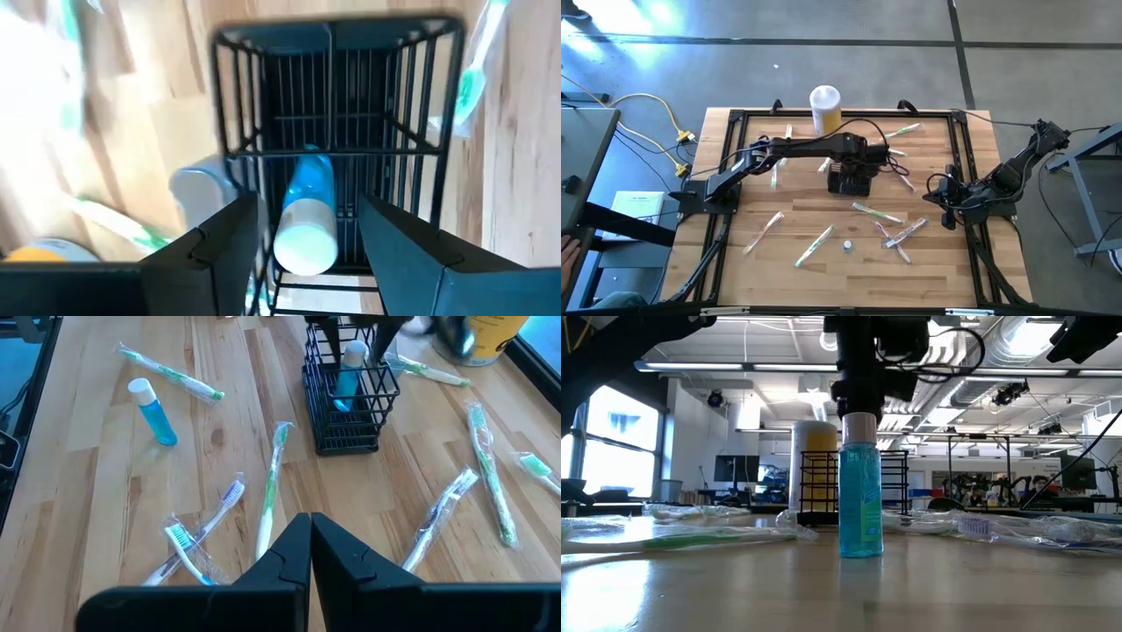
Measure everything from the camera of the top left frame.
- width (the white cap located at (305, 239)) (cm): 2.1
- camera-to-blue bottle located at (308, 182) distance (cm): 12.9
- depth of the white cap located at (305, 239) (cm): 10.0
